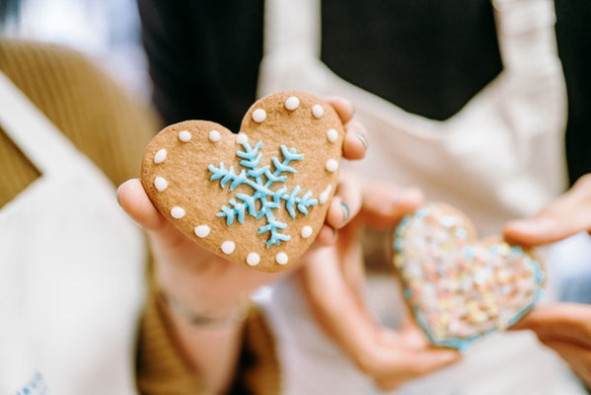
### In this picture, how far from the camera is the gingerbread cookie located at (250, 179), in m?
0.259 m

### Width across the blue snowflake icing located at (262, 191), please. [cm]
4.8 cm

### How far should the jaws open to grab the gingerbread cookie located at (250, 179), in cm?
9.0 cm

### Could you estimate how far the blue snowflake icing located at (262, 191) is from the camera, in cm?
25.8 cm

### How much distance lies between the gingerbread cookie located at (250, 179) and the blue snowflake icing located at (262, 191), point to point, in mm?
8 mm

